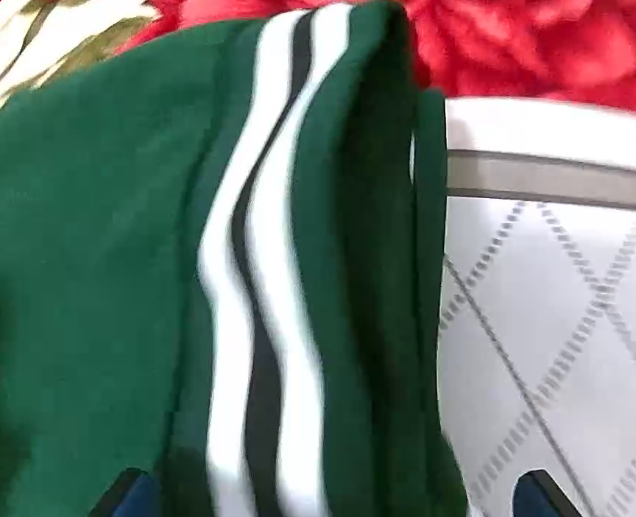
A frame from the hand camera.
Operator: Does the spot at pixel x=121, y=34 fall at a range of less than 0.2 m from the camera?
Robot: no
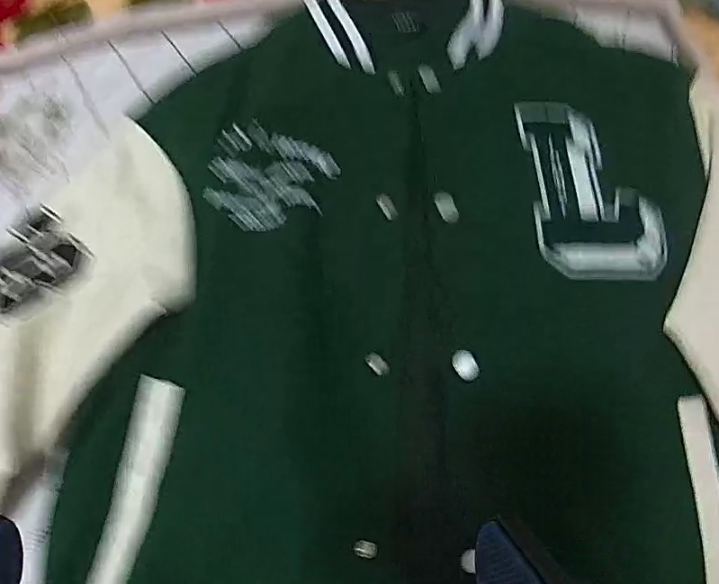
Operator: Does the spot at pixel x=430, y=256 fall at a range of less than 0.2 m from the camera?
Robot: no
